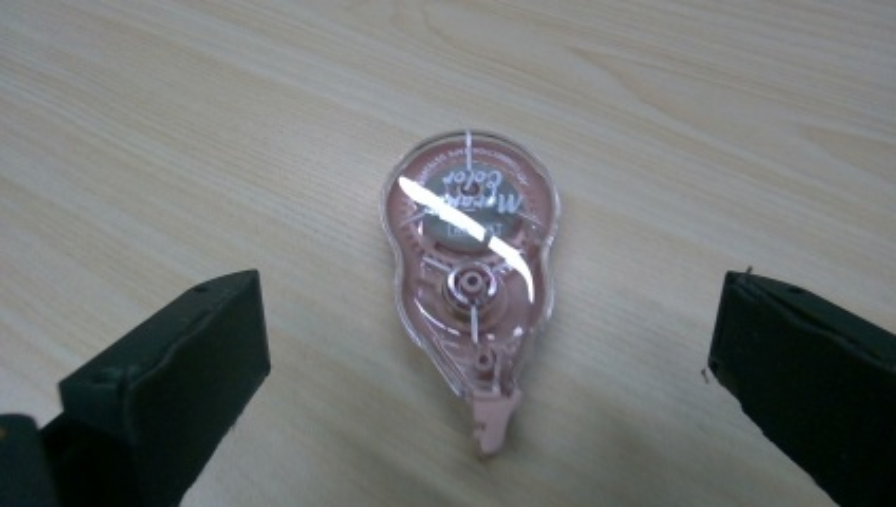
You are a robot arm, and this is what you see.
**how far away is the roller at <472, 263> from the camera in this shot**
About 12.3 centimeters.

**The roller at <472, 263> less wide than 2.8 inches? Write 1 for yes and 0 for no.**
1

